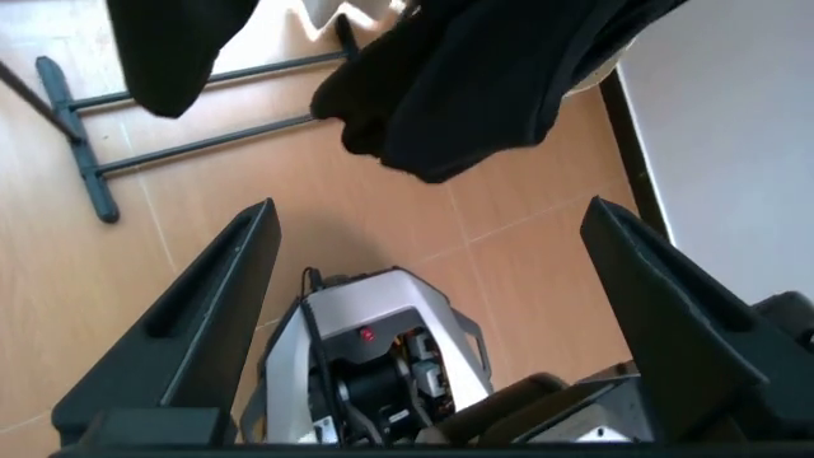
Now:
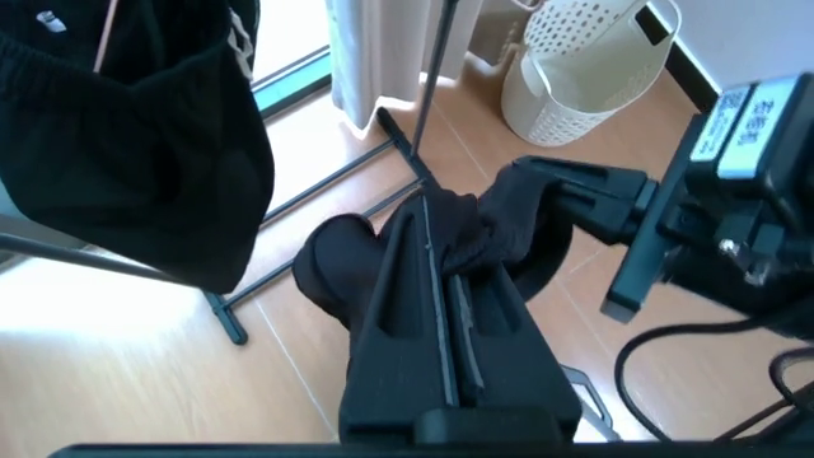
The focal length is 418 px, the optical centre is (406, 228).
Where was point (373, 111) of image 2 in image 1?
[333, 14]
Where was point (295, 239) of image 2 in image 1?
[206, 122]
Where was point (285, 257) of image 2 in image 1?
[189, 138]
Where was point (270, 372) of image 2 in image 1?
[138, 262]
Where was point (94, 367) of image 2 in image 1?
out of view
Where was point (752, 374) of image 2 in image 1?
[593, 361]
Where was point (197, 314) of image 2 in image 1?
[54, 172]
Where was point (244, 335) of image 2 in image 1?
[115, 212]
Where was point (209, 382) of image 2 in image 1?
[50, 257]
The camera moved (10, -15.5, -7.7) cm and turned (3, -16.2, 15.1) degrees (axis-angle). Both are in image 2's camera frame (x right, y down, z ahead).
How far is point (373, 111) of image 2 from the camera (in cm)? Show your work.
Match in image 1: (333, 14)
Lens distortion: small
With the camera's turn undone = (333, 14) rotated by (-3, 16.2, -15.1) degrees = (403, 56)
Parallax in y = 56 - 111 = -55 px
Pixels from centre = 56 - 228 = -172 px
Depth = (focal length * move down - pixels from centre * move ahead) / parallax = (418 * (-15.5) - (-172) * (-7.7)) / (-55) = (-6479 - 1324.4) / (-55) = -7803.4 / (-55) = 141.9 cm
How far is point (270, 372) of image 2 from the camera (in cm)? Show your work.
Match in image 1: (138, 262)
Lens distortion: small
With the camera's turn undone = (138, 262) rotated by (-3, 16.2, -15.1) degrees = (298, 325)
Parallax in y = 325 - 372 = -47 px
Pixels from centre = 325 - 228 = 97 px
Depth = (focal length * move down - pixels from centre * move ahead) / parallax = (418 * (-15.5) - 97 * (-7.7)) / (-47) = (-6479 - (-746.9)) / (-47) = -5732.1 / (-47) = 122.0 cm
